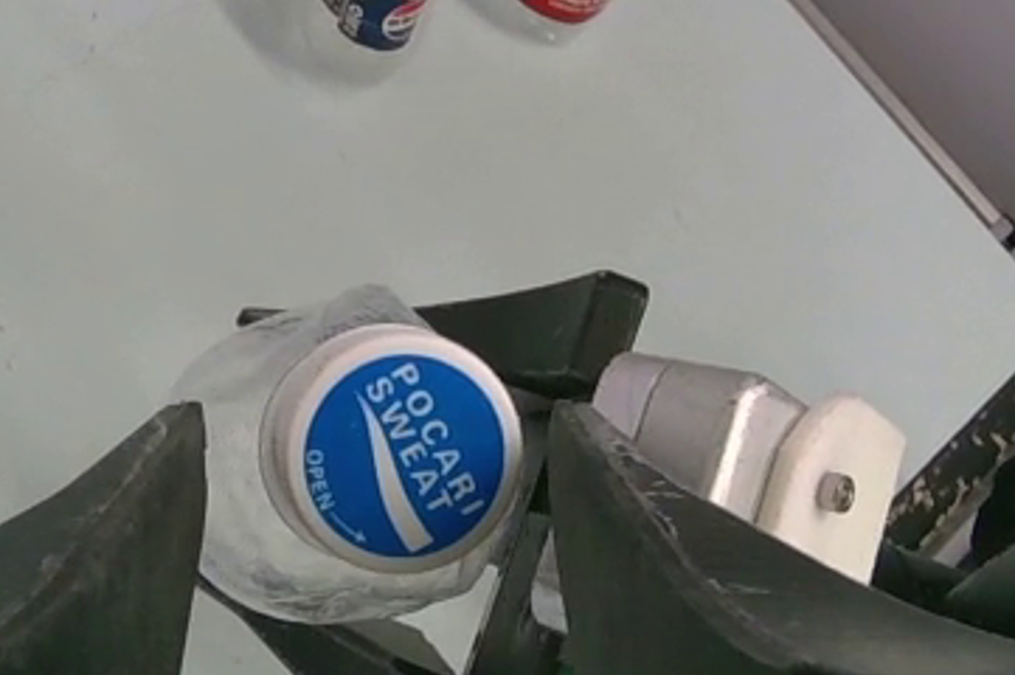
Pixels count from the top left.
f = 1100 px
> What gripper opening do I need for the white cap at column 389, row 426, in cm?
3.5
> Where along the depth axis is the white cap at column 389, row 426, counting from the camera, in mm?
148
